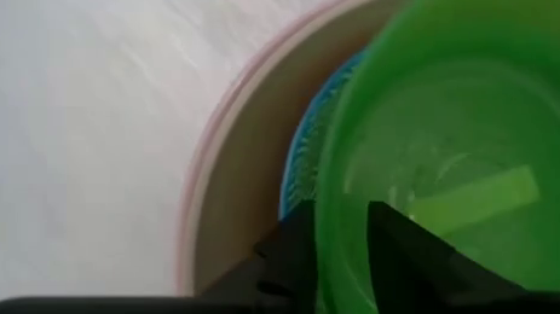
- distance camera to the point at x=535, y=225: 0.126 m
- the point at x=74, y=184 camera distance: 0.209 m
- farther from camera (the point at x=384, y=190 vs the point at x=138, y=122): The point at x=138, y=122
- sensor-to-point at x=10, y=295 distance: 0.202 m
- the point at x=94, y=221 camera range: 0.206 m
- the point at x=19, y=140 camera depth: 0.212 m
